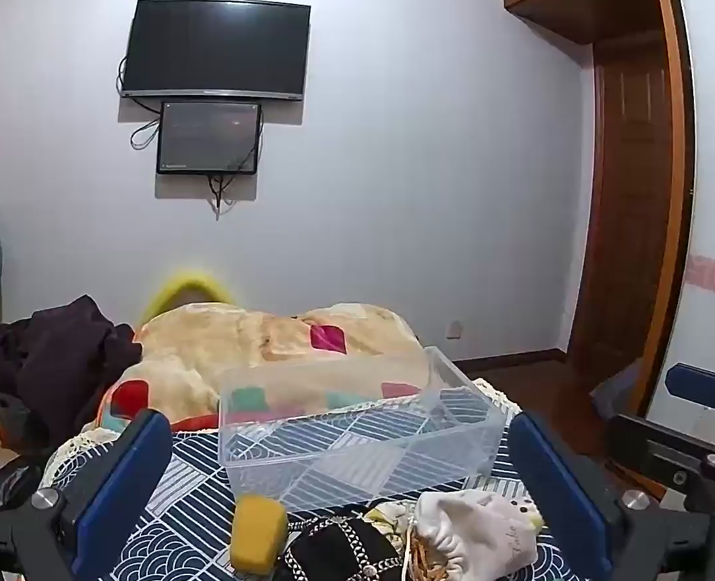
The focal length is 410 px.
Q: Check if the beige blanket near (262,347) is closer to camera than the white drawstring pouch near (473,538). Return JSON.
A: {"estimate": false}
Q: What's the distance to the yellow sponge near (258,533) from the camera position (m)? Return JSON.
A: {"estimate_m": 0.26}
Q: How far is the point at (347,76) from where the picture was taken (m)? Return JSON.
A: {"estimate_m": 1.54}
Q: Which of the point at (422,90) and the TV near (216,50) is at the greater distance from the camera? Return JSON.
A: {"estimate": "point at (422,90)"}
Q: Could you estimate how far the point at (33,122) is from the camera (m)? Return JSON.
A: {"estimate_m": 1.15}
